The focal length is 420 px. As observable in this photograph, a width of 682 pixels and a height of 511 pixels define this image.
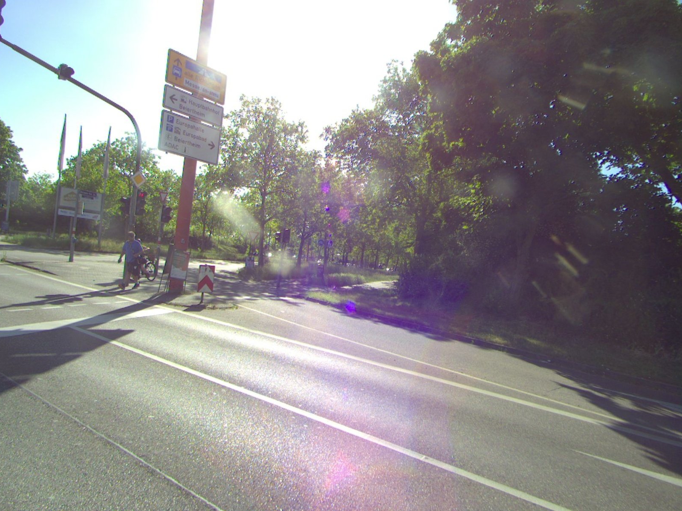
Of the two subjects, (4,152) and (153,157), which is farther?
(4,152)

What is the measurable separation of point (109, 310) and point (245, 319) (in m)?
2.99

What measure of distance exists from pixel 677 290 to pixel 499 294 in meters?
4.67

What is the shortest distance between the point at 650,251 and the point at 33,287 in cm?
1919

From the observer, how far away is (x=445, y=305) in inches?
611

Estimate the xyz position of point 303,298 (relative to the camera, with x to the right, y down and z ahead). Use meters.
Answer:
(-1.59, 1.76, 17.87)

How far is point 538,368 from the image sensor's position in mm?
8975

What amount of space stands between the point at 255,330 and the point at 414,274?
11001 millimetres

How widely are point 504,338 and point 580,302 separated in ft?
10.3

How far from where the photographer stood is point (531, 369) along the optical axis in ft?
28.8

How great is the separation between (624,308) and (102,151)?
42760mm

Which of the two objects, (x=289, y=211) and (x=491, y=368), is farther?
(x=289, y=211)

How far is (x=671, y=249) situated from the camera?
1351 centimetres

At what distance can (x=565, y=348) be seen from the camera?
11196mm

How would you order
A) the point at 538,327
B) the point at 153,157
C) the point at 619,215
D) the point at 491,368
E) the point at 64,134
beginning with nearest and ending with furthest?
the point at 491,368, the point at 538,327, the point at 619,215, the point at 64,134, the point at 153,157

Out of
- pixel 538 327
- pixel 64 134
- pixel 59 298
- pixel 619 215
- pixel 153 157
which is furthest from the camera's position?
pixel 153 157

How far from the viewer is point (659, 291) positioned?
1192 centimetres

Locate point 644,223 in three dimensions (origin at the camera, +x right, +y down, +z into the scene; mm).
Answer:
(9737, -968, 13780)

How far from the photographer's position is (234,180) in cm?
3286

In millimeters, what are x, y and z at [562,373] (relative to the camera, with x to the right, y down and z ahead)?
(4579, 2363, 8774)

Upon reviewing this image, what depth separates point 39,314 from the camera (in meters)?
7.47

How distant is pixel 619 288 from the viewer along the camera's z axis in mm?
12460
